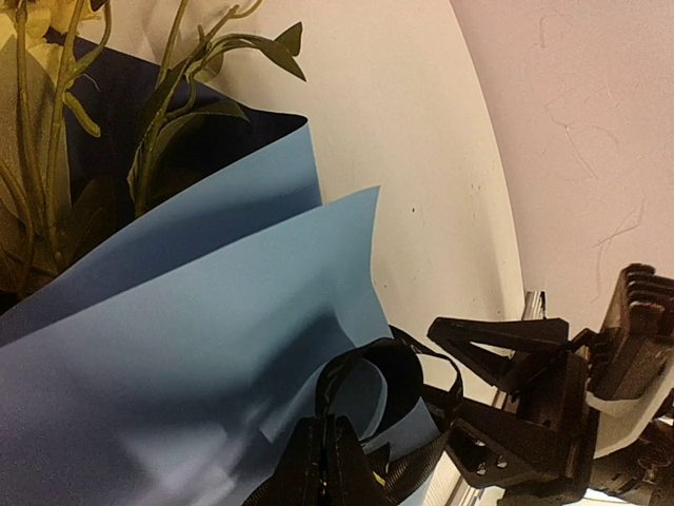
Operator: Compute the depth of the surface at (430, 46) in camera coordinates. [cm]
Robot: The surface at (430, 46) has a depth from the camera of 32.8 cm.
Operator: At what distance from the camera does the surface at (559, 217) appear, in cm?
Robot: The surface at (559, 217) is at a depth of 50.1 cm.
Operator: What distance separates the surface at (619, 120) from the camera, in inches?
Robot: Seen from the camera, the surface at (619, 120) lies at a depth of 14.6 in.
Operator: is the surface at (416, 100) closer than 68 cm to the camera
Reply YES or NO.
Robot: YES
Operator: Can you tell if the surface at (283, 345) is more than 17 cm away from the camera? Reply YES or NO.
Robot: NO
